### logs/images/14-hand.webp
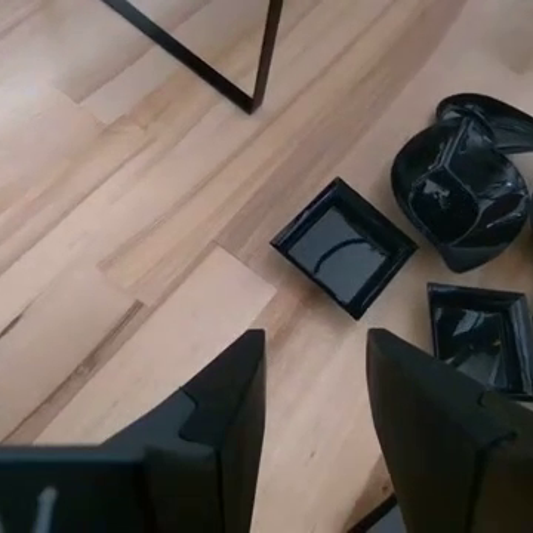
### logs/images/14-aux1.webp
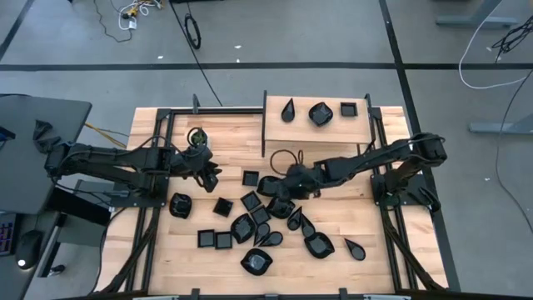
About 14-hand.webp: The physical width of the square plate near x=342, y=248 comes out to 0.062 m.
